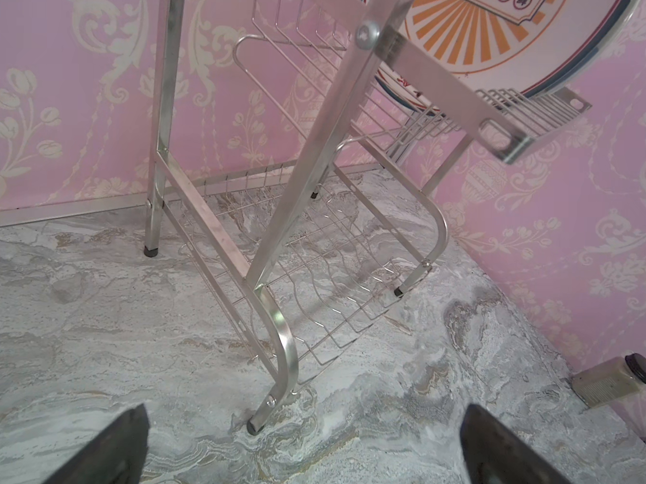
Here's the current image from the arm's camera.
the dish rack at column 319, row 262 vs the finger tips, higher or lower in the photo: higher
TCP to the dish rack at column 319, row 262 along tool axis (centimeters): 38
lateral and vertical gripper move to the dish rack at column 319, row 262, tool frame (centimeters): right 3, down 17
